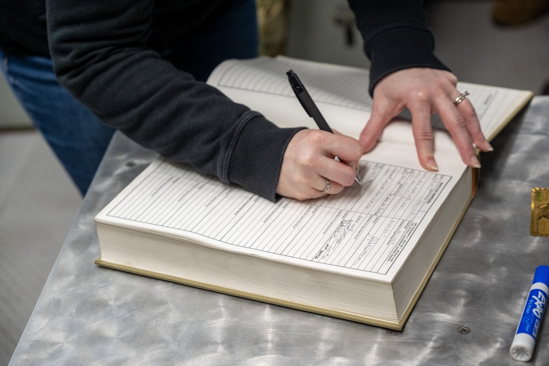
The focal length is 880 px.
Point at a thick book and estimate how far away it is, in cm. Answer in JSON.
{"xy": [306, 235], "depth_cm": 80.4}
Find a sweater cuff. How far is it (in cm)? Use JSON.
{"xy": [259, 157], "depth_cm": 87.6}
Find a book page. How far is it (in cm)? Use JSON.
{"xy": [291, 222], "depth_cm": 82.4}
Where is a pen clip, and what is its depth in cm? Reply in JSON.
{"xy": [297, 88], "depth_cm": 90.5}
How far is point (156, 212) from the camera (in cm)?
85.4
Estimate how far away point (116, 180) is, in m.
1.000
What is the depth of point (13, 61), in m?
1.141
